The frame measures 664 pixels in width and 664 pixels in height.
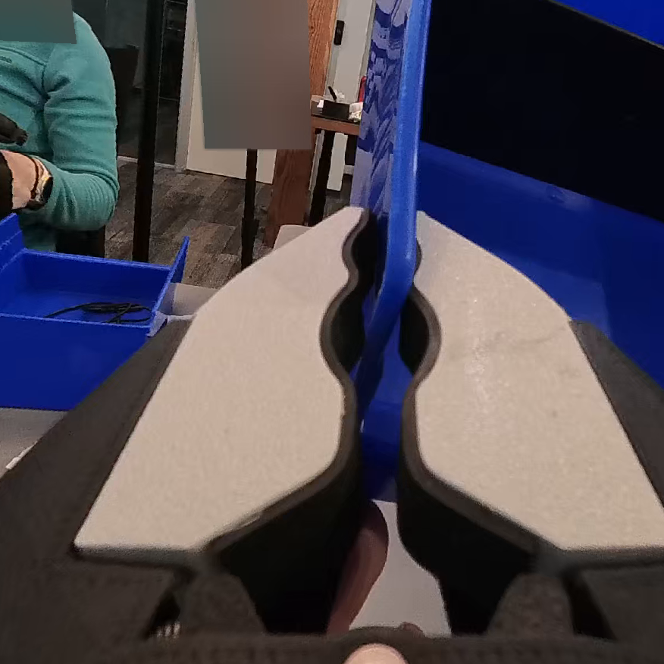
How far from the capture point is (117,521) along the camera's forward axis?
2.76 inches

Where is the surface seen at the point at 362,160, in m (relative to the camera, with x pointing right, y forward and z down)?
(0.010, 0.170, -0.051)

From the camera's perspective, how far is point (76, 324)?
22.18 inches

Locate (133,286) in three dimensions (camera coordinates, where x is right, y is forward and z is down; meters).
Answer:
(-0.258, 0.831, -0.070)

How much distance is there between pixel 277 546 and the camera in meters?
0.071

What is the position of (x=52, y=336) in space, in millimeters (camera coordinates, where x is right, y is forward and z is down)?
(-244, 569, -4)

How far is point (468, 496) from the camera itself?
0.228 feet

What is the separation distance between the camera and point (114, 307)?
79.5cm

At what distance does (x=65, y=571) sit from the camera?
2.62 inches

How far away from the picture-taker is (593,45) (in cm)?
19.3

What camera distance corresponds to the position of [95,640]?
6.1 centimetres

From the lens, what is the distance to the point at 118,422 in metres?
0.081
